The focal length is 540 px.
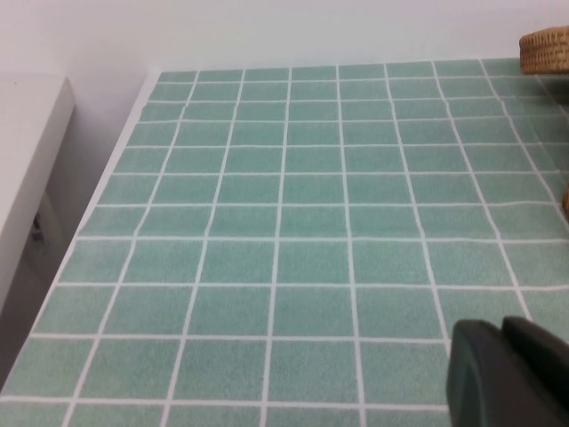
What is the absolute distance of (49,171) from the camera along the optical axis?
549 millimetres

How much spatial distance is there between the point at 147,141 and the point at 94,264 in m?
0.17

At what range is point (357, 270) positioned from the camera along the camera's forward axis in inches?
15.16

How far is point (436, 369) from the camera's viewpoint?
1.053 feet

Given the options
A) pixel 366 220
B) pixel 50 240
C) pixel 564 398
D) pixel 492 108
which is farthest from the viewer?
pixel 50 240

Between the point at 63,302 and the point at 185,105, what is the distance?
282mm

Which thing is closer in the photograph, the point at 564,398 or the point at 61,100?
the point at 564,398

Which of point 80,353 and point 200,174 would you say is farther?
point 200,174

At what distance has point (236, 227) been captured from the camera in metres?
0.42

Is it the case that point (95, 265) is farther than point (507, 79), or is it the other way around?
point (507, 79)

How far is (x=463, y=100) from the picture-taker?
564 mm

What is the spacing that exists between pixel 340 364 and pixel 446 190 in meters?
0.20

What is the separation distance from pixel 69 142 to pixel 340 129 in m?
0.37

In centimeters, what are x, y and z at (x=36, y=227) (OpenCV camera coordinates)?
(-29.2, 0.2, 64.7)

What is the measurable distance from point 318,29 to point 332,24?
1.6 cm

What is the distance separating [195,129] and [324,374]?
0.31 meters

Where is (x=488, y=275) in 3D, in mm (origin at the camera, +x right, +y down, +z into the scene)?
(144, 35, 378)

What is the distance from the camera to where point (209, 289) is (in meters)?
0.38

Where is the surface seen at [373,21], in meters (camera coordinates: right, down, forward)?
(0.102, -0.225, 0.600)

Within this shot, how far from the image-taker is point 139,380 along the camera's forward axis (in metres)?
0.32

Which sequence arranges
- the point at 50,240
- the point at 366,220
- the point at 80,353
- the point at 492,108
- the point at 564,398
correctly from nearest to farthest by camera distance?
the point at 564,398, the point at 80,353, the point at 366,220, the point at 492,108, the point at 50,240

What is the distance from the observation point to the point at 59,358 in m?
0.34

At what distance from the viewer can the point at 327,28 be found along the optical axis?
0.60 metres
